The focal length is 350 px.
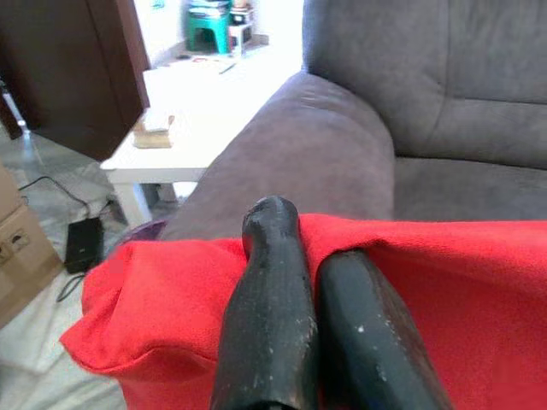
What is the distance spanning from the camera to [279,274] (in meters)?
0.06

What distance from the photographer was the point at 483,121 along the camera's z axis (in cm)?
66.2

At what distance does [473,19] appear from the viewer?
0.62 m

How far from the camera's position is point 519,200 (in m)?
0.58

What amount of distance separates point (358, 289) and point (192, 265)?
0.05 m

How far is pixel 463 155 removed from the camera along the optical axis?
27.24 inches

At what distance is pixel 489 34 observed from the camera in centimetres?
62.5

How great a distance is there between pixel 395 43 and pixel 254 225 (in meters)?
0.69

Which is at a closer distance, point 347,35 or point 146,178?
point 347,35

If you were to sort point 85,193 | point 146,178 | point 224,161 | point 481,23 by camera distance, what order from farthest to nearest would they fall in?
point 85,193
point 146,178
point 481,23
point 224,161

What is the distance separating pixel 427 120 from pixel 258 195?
453 millimetres

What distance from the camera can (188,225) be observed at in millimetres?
371

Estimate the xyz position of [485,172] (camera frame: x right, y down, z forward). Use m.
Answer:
(0.395, -0.058, 0.652)

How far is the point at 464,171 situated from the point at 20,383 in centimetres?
105.2

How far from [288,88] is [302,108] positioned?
0.12 metres

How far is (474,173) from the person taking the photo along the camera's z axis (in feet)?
2.13

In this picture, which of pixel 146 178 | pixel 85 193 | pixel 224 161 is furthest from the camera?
pixel 85 193

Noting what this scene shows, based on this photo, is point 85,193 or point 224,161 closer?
point 224,161

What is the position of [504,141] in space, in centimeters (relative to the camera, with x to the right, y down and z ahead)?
(43.9, -12.0, 66.5)

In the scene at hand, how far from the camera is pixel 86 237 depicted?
1088 mm

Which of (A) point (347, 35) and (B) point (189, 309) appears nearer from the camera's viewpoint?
(B) point (189, 309)

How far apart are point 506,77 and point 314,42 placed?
0.36 meters

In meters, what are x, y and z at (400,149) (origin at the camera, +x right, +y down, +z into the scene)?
(0.256, -0.113, 0.718)
